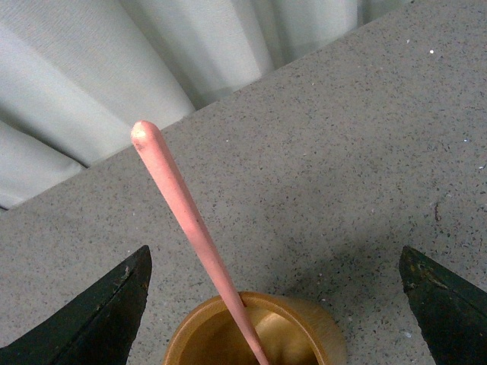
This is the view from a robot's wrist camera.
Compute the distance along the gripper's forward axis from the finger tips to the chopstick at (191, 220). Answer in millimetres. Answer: 7 millimetres.
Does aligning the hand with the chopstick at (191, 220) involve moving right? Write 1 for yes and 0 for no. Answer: 0
